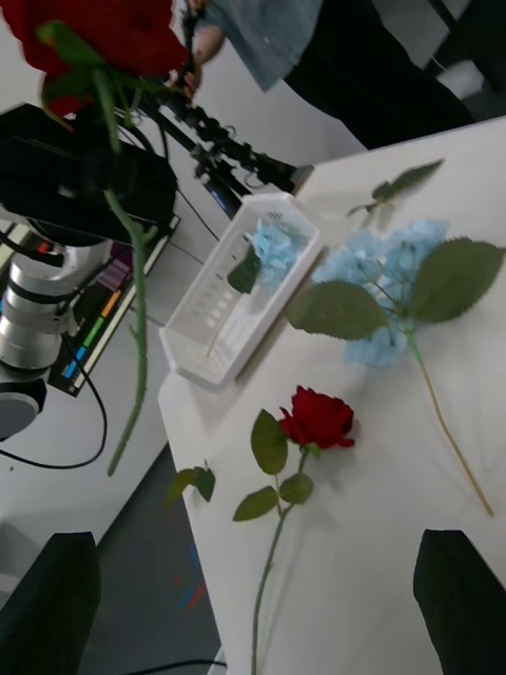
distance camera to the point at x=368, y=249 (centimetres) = 42
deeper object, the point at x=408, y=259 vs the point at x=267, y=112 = point at x=267, y=112
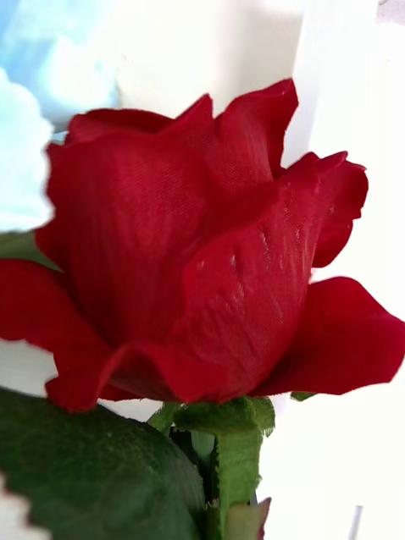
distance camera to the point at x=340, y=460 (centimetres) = 15
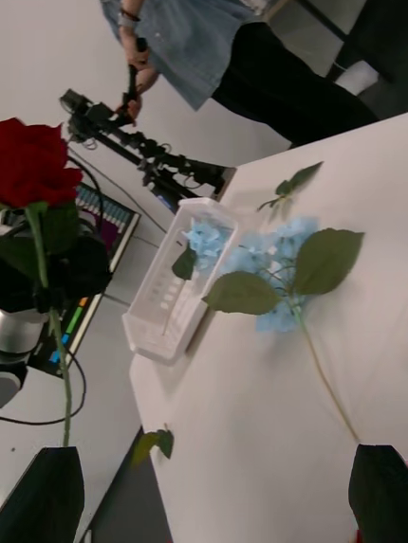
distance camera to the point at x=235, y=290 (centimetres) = 52
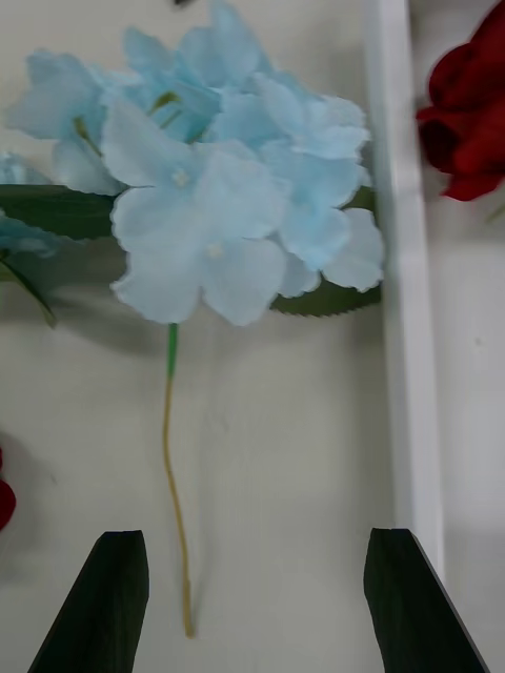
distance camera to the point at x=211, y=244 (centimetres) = 14
